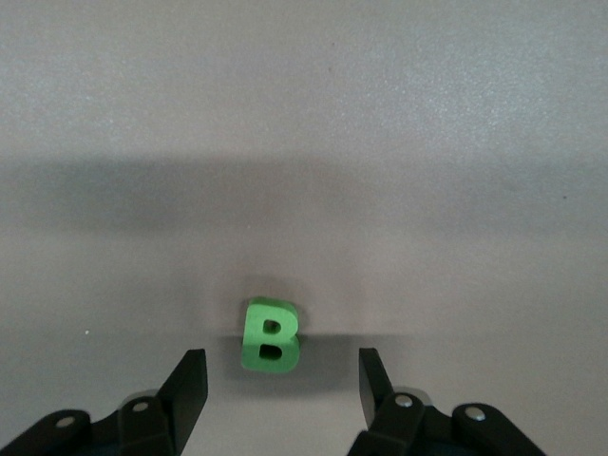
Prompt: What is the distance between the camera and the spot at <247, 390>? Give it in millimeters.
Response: 170mm

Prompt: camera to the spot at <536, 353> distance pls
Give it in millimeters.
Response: 163mm

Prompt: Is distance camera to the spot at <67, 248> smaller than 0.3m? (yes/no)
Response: Yes

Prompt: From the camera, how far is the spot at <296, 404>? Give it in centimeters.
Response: 17cm

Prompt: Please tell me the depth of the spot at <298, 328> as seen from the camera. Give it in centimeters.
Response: 16cm

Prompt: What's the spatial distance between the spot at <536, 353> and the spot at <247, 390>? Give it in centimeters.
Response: 13cm

